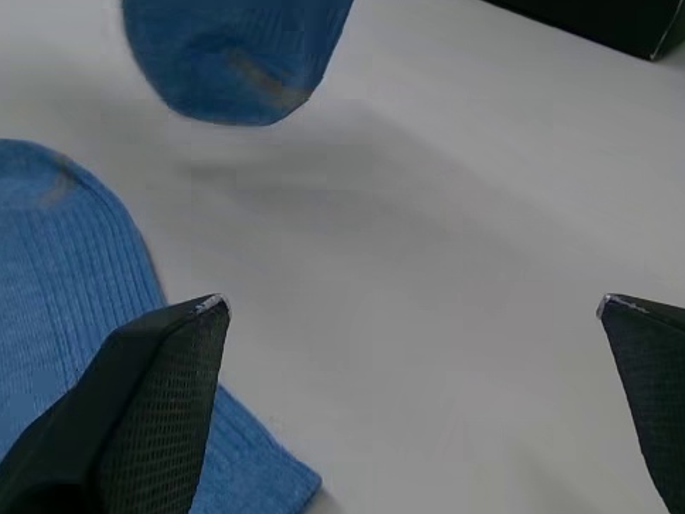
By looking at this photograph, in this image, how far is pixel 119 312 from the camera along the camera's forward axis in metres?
0.189

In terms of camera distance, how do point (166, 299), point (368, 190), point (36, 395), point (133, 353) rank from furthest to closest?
point (368, 190)
point (166, 299)
point (36, 395)
point (133, 353)

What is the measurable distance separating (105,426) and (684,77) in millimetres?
487

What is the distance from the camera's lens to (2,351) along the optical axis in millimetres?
175

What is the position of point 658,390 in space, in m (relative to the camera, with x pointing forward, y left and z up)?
(0.080, -0.048, -0.020)

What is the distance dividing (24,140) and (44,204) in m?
0.041

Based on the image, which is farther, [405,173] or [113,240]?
[405,173]

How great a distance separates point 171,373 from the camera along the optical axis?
0.076m

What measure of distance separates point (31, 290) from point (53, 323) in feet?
0.062

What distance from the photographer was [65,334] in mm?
181

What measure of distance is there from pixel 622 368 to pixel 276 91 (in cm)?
18.4

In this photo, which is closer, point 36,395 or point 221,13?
point 36,395

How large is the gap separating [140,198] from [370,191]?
0.102 metres

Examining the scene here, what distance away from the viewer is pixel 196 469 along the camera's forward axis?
87mm

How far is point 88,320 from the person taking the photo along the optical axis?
0.186m

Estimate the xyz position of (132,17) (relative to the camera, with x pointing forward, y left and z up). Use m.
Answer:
(0.197, 0.074, 0.084)

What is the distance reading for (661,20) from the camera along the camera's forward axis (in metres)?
0.405

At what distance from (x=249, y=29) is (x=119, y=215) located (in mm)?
90

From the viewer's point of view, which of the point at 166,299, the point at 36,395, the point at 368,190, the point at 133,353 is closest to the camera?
the point at 133,353

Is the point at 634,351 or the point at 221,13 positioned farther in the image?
the point at 221,13

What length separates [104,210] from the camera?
228mm

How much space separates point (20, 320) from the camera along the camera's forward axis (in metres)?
0.184

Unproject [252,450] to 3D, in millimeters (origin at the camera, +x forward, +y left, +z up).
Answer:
(157, 25, -55)
